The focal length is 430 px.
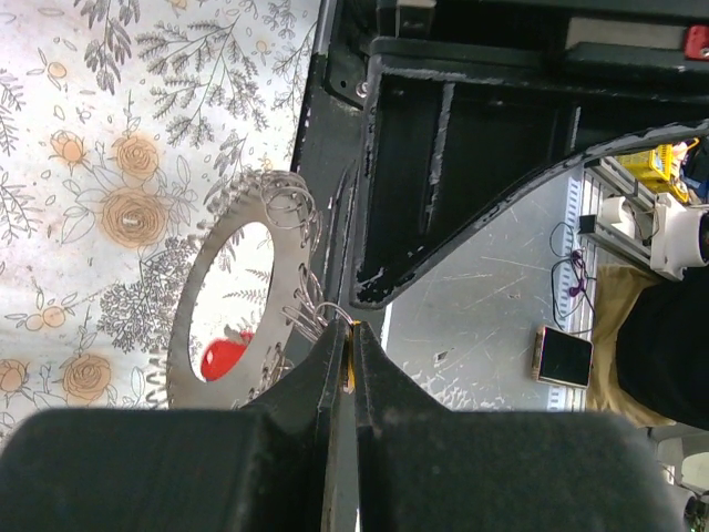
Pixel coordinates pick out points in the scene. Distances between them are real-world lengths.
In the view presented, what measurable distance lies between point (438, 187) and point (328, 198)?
0.253m

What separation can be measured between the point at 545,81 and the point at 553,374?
580mm

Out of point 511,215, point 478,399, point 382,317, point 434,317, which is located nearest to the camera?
point 382,317

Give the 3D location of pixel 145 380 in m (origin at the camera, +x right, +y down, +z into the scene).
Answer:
(-0.145, 0.075, 0.294)

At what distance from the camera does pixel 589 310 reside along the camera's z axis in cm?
70.8

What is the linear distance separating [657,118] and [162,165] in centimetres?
28.7

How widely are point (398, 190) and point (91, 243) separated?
227 mm

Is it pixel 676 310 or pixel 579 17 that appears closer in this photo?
pixel 579 17

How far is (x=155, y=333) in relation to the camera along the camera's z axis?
0.298 metres

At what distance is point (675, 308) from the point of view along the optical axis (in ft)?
2.772

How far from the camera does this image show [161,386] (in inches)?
11.76

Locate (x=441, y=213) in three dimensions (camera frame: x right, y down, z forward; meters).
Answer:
(0.028, -0.019, 0.144)

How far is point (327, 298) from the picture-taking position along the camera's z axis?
0.387 metres

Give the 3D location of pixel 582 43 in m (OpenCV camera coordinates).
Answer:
(0.058, -0.059, 0.110)

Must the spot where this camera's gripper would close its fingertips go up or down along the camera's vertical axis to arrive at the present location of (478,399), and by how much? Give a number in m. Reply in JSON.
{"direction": "down", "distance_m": 0.136}

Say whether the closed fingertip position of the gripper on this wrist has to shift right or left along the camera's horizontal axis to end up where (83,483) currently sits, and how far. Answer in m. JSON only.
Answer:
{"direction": "left", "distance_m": 0.016}

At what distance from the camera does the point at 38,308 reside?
0.844 ft

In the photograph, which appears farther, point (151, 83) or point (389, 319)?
point (389, 319)

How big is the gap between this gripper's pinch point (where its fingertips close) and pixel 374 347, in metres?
0.036

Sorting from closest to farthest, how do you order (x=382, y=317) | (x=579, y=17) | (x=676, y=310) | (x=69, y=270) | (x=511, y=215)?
(x=579, y=17) < (x=69, y=270) < (x=382, y=317) < (x=511, y=215) < (x=676, y=310)

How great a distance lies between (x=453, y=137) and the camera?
13.8 centimetres

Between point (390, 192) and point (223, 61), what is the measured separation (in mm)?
255

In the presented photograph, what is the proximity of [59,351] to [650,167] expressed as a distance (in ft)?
10.876

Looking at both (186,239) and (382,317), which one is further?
(382,317)

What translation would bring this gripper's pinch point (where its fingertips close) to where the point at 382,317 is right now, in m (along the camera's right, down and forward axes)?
(0.029, 0.026, 0.276)

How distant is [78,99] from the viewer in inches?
10.62

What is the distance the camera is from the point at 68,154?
266 millimetres
